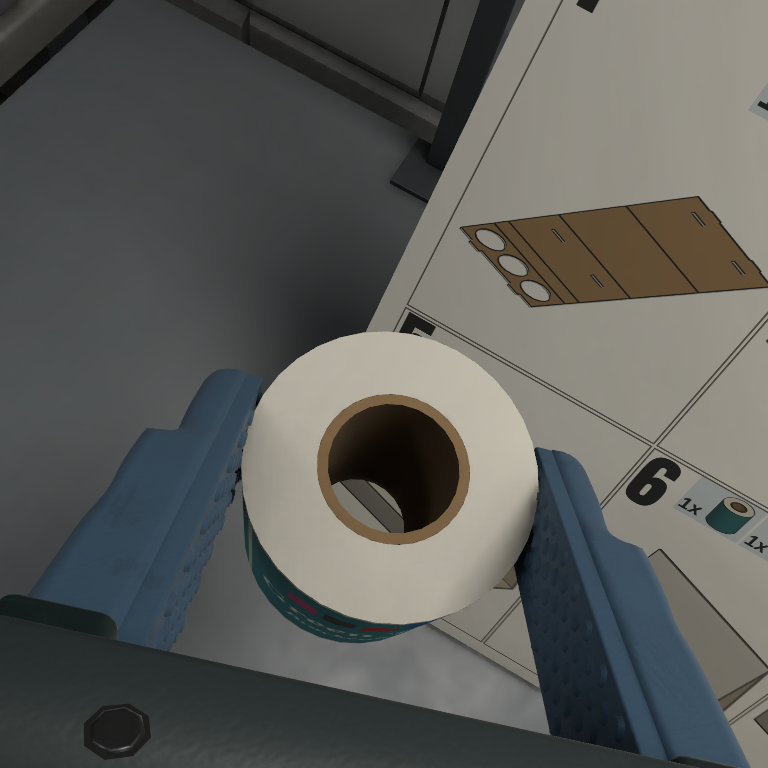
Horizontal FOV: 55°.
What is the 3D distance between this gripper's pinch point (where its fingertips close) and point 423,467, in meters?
0.012

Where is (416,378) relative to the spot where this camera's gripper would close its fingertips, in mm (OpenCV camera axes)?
(5, -15, -8)

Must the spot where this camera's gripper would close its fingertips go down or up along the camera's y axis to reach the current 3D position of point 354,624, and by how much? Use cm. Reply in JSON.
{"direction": "down", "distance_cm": 3.0}

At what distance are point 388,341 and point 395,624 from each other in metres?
0.054

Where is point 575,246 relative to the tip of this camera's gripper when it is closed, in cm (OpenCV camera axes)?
(6.0, -5.8, 8.1)

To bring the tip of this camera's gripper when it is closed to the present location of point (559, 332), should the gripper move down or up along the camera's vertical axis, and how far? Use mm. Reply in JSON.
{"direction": "up", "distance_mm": 32}

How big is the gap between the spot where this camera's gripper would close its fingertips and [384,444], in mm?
12

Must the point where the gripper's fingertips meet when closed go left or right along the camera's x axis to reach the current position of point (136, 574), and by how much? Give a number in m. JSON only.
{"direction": "left", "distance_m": 0.030}

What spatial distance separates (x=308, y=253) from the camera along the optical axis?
16.19 inches

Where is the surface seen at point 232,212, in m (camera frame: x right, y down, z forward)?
(-0.085, -0.096, 0.413)

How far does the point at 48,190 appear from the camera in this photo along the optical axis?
1.307 ft

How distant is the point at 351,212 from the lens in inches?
16.82

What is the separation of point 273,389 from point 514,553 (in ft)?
0.177

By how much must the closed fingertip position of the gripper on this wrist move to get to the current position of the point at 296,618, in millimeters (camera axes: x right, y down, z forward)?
(-20, 38, 11)

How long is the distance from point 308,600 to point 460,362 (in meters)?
0.054

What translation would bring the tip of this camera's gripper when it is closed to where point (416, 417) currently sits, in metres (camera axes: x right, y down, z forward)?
(0.005, -0.008, -0.007)

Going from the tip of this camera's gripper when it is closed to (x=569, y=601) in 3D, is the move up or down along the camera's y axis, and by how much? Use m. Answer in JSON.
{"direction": "down", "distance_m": 0.019}

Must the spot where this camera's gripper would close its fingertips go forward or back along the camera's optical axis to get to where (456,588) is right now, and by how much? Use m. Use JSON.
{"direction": "back", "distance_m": 0.022}

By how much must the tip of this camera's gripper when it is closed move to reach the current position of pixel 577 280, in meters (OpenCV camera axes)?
(0.062, -0.048, 0.086)

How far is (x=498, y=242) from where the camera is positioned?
0.241m
